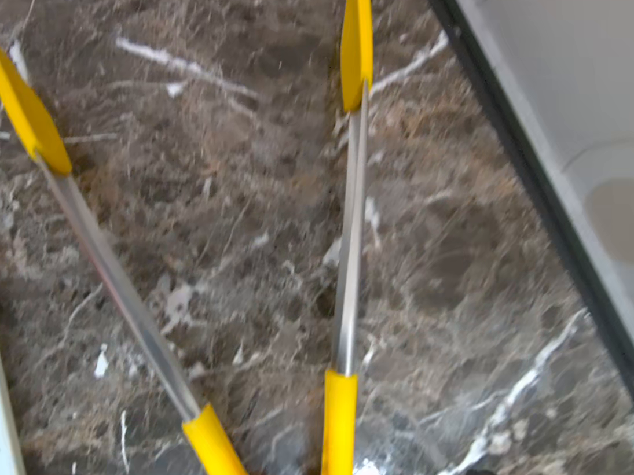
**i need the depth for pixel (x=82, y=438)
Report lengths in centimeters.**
17.6 cm

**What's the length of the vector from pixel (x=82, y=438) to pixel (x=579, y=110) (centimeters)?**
34.8 cm

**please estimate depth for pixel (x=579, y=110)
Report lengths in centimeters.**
28.0 cm

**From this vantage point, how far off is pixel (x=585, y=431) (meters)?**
0.225 m

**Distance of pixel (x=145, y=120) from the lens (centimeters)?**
21.2 cm

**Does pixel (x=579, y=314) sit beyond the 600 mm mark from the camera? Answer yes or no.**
No

